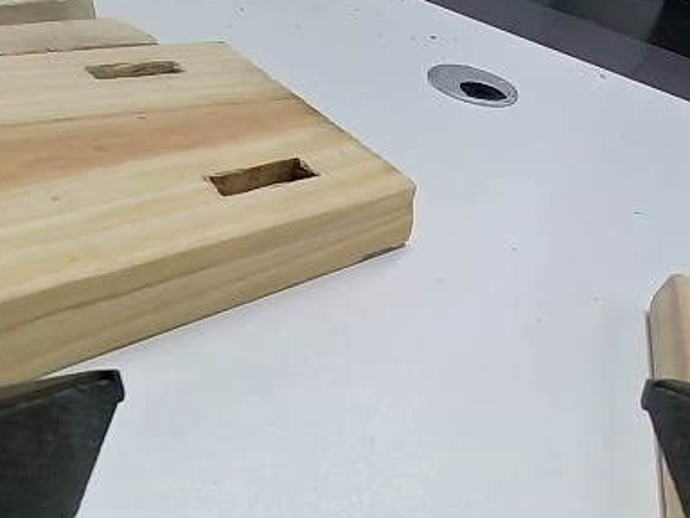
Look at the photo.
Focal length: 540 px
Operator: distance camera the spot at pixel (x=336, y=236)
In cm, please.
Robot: I'd say 18.8 cm.
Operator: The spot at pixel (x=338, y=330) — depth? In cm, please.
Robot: 17.2 cm.
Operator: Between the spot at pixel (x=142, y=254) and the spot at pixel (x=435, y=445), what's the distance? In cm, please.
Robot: Around 9.4 cm, point to point.
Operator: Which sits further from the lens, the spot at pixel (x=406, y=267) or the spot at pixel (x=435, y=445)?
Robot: It's the spot at pixel (x=406, y=267).
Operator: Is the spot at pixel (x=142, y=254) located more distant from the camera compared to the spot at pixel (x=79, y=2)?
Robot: No
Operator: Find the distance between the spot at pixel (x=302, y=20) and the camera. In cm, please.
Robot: It's 39.9 cm away.
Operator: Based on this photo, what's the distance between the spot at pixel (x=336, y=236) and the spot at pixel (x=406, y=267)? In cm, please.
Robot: Roughly 3.2 cm in a straight line.
